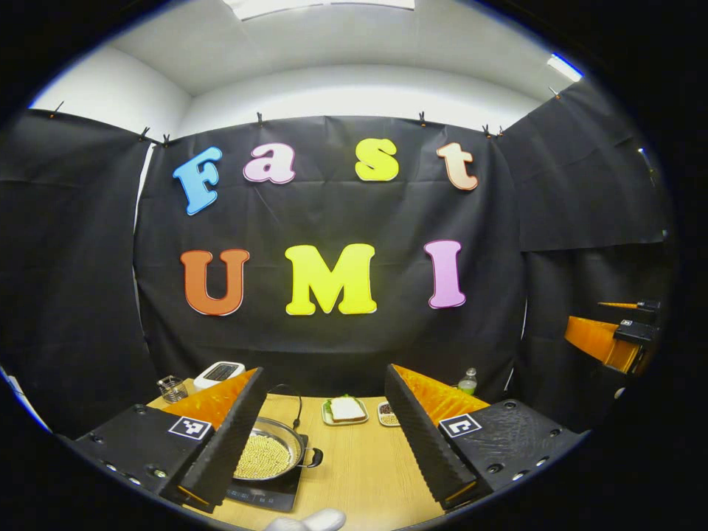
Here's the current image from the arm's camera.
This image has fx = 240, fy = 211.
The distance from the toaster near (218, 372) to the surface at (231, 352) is 0.180 m.
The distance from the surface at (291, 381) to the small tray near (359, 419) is 0.343 m.
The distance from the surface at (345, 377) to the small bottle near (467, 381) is 0.464 m.
